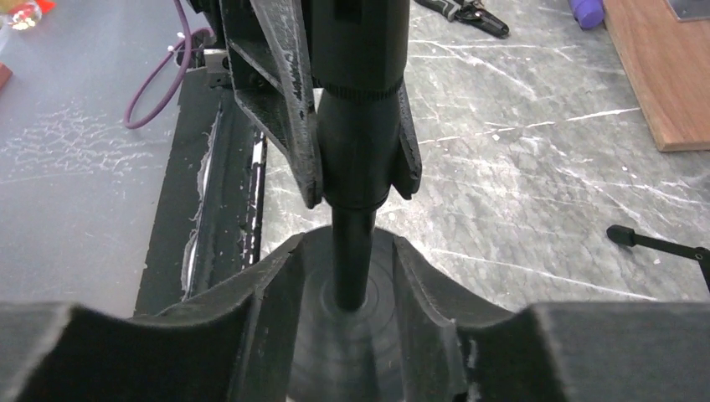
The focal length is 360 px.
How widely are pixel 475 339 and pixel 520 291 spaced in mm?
294

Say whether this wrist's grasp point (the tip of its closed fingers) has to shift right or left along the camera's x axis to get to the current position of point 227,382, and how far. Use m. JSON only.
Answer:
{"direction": "left", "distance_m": 0.018}

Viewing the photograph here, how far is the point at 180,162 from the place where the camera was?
432mm

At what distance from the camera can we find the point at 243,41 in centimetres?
15.0

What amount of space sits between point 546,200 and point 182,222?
0.371 m

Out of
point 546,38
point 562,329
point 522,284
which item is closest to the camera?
point 562,329

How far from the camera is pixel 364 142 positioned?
10.7cm

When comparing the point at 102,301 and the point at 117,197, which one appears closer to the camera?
the point at 102,301

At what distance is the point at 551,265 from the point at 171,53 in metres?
0.579

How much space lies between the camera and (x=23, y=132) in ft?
1.671

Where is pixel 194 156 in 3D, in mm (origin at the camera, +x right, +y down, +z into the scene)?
(-200, -52, 434)

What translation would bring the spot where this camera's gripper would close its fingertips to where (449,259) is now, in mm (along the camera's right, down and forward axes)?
(85, 35, 179)

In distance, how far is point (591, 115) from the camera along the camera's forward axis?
0.382 metres

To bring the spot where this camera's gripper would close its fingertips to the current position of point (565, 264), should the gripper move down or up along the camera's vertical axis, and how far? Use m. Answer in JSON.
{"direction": "down", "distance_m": 0.037}

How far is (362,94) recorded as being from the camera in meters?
0.102

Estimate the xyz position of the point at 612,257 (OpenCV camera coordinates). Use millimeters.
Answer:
(214, 50, 307)

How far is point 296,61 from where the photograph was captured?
4.42 inches

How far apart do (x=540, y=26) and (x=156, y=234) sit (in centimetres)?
52.2

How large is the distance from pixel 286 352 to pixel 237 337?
0.048 metres

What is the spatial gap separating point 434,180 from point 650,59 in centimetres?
27.5

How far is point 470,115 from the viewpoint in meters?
0.406

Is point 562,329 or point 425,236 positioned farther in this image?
point 425,236

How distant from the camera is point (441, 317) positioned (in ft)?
0.224

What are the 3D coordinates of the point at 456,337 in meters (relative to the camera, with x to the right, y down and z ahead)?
(0.013, 0.018, 0.048)

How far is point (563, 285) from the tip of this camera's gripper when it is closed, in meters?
0.238

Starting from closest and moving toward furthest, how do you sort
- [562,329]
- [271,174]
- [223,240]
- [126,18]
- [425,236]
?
[562,329] → [425,236] → [223,240] → [271,174] → [126,18]
